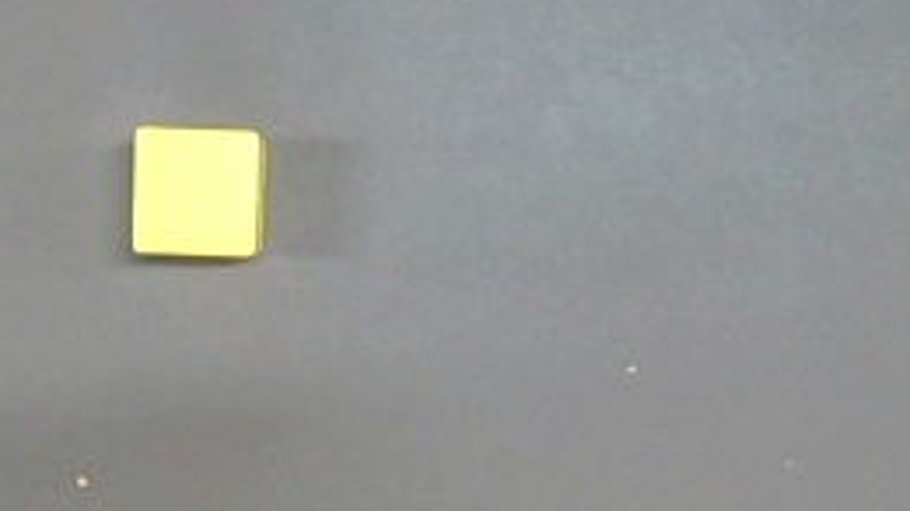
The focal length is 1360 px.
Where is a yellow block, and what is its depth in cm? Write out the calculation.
Position in the image: (201, 176)
Opposite edges: (134, 192), (264, 192)
Size in pixels = 264 - 134 = 130 px
Physical size ~ 5.2 cm
Distance = focal length * physical size / size in pixels = 1360 * 5.2 / 130 = 54.4 cm
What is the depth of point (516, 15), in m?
0.571
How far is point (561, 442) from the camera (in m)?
0.595
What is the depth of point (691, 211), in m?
0.581
